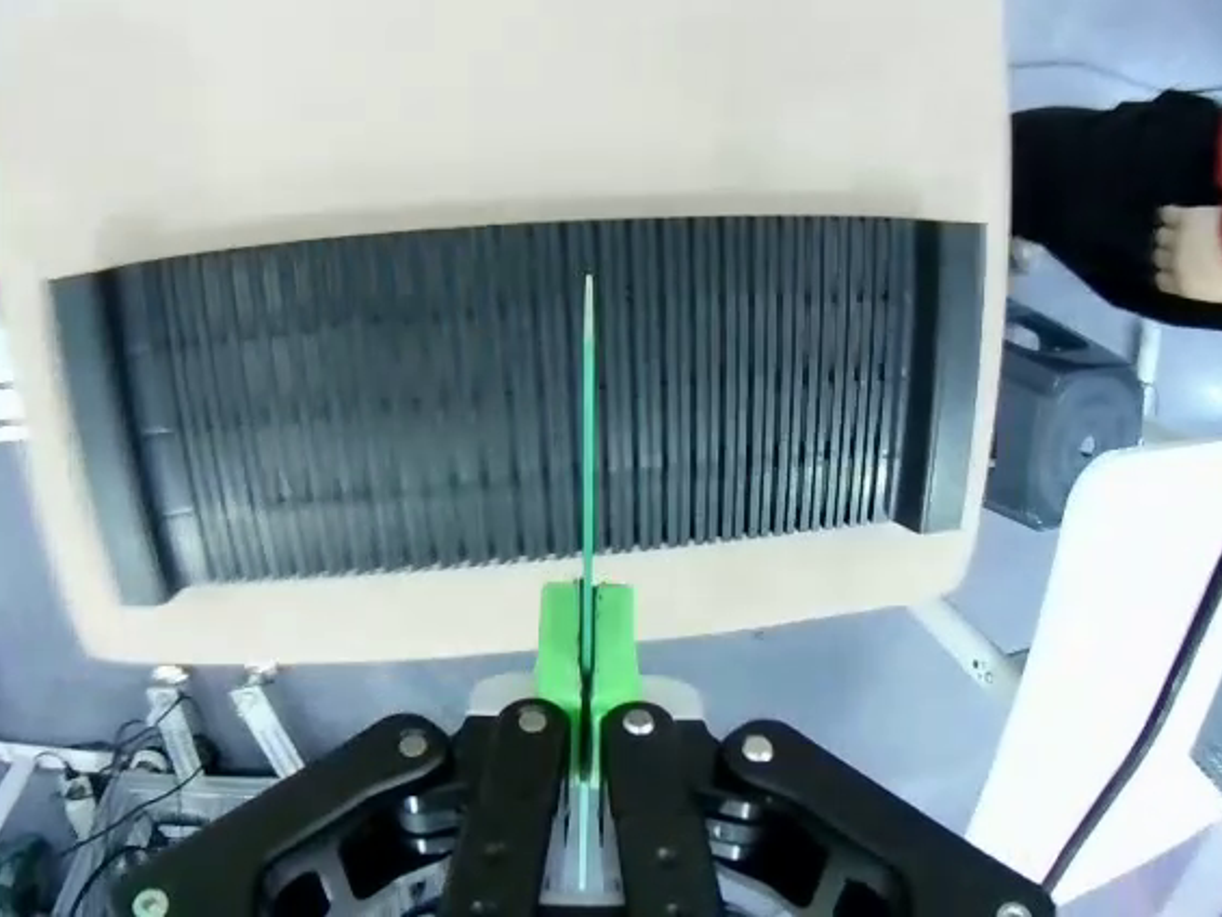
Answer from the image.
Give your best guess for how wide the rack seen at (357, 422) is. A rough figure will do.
roughly 18 centimeters
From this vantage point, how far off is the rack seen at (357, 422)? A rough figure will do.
About 38 centimeters from the camera.
